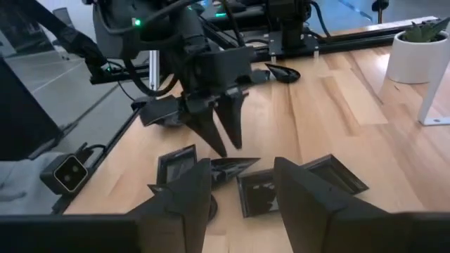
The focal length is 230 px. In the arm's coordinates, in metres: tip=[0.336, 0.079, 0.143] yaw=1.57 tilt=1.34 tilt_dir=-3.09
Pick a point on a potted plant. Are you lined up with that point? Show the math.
Potted plant: at (420, 46)
Spot straight below the gripper: below the picture
Error right in the picture ≈ 0.301 m
Error up in the picture ≈ 0.302 m
Picture right, in the arm's axes = (cos(yaw), sin(yaw)) = (cos(1.57), sin(1.57)) = (0.001, 1.000)
Picture up, in the arm's axes = (-sin(yaw), cos(yaw)) = (-1.000, 0.001)
Move = error right × picture right + error up × picture up = 0.301 × (0.001, 1.000) + 0.302 × (-1.000, 0.001) = (-0.302, 0.301) m
New position = tip + move = (0.336, 0.079) + (-0.302, 0.301) = (0.034, 0.380) m
Distance to move = √((-0.302)² + 0.301²) = 0.426 m
Lined up (within 0.02 m)? 0.426 ≥ 0.02, so no
